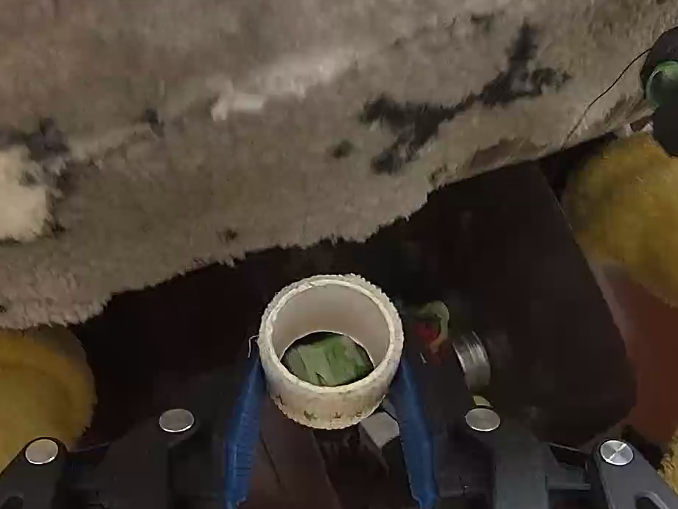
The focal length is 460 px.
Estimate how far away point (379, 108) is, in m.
0.146
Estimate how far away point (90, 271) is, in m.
0.152
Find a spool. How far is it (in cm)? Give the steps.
Location: (348, 306)
Edge pixels: (259, 352), (402, 352)
Apparent span = 402 - 259 = 143 px
Actual span: about 3.2 cm
Distance from the camera = focal length * actual span / apparent span = 460 * 3.2 / 143 = 10.3 cm
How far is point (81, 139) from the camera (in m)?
0.105
